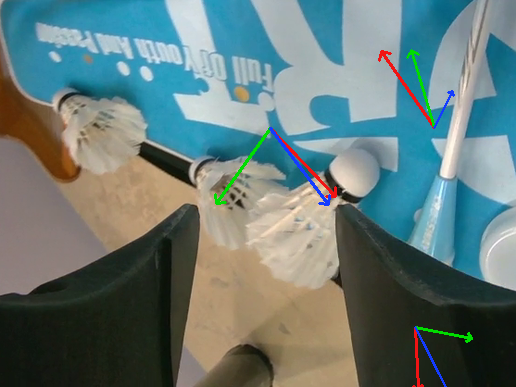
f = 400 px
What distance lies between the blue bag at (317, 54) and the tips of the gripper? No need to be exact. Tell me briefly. Approximately 4 inches.
